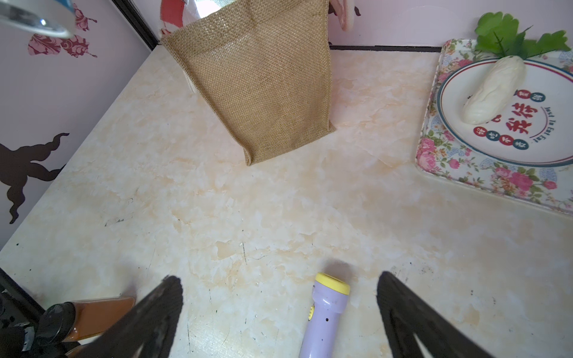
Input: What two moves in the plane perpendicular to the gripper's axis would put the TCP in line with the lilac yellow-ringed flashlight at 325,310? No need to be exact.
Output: Go 6 centimeters to the right and 17 centimeters down.
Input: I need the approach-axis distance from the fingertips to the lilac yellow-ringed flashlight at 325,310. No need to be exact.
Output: Estimated 9 centimeters.
